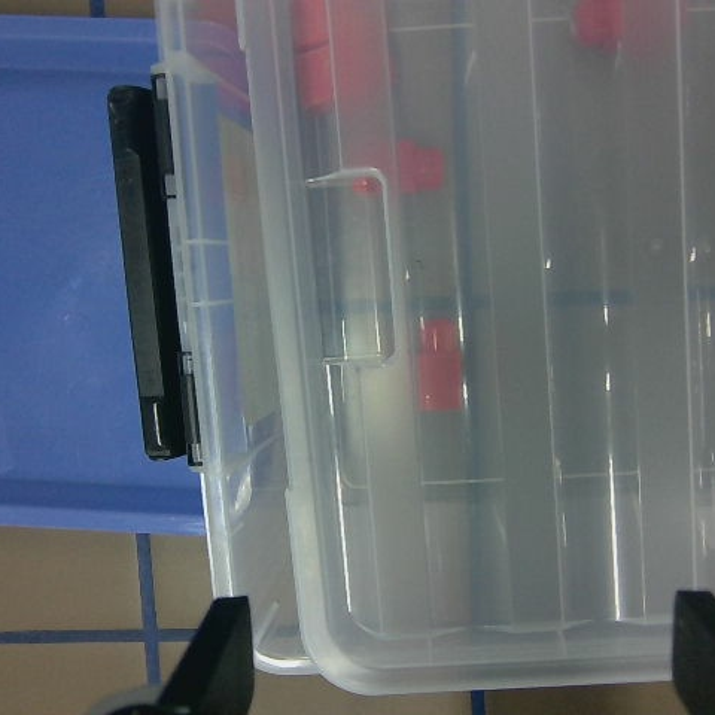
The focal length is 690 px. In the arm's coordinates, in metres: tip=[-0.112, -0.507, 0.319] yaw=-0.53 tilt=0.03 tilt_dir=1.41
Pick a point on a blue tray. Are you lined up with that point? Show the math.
Blue tray: at (32, 410)
Spot straight below the gripper: (431, 405)
Gap right in the image: about -0.281 m
Gap up in the image: about 0.000 m
Image right, in the arm's axes = (cos(yaw), sin(yaw)) = (cos(-0.53), sin(-0.53)) = (0.863, -0.506)
Image up, in the arm's axes = (-sin(yaw), cos(yaw)) = (0.506, 0.863)
Move = gap right * image right + gap up * image up = -0.281 * (0.863, -0.506) + 0.000 * (0.506, 0.863) = (-0.243, 0.142) m
New position = tip + move = (-0.112, -0.507) + (-0.243, 0.142) = (-0.355, -0.365) m
Distance to move = sqrt((-0.243)^2 + 0.142^2) = 0.281 m
Lined up (within 0.02 m)? 0.281 >= 0.02, so no
